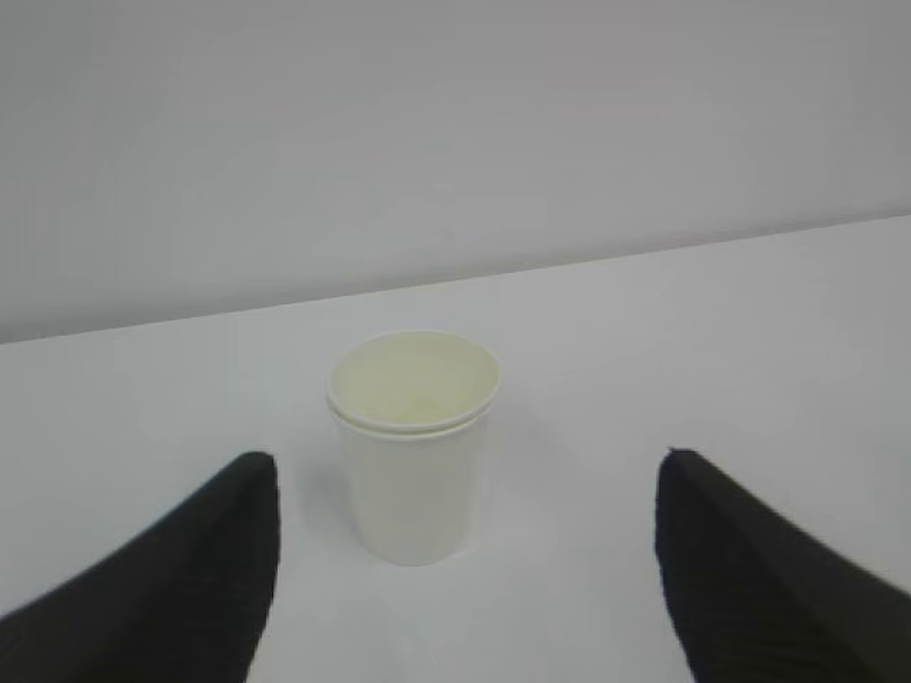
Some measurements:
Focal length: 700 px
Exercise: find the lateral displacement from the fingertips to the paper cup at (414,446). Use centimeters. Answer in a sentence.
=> The lateral move that lines the hand up with the paper cup at (414,446) is 1.9 centimeters left.
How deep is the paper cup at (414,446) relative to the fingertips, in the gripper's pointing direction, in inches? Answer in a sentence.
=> Depth-wise, along the approach, the paper cup at (414,446) lies in front of the fingers by 5.1 inches.
